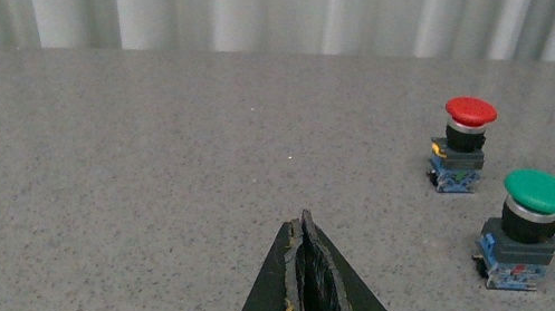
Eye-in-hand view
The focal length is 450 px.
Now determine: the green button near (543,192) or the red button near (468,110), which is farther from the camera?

red button

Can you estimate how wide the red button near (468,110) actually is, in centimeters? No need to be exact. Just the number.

4

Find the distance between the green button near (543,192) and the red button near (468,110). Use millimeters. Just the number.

103

